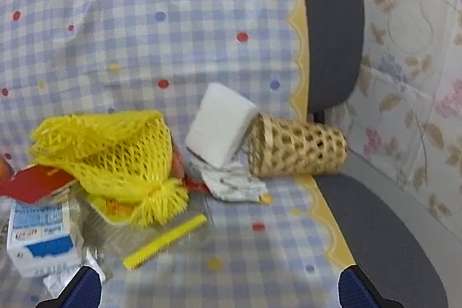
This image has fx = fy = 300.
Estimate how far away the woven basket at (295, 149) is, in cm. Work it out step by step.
Physical size ≈ 7.7 cm
Opposite edges: (292, 176), (300, 121)
Size in the image = √((300 − 292)² + (176 − 121)²) = 56 px
Distance from the camera = focal length × physical size ÷ size in the image = 300 × 7.7 ÷ 56 = 41.2 cm
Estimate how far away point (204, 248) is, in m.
0.324
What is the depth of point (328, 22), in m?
0.374
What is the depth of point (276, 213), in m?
0.374
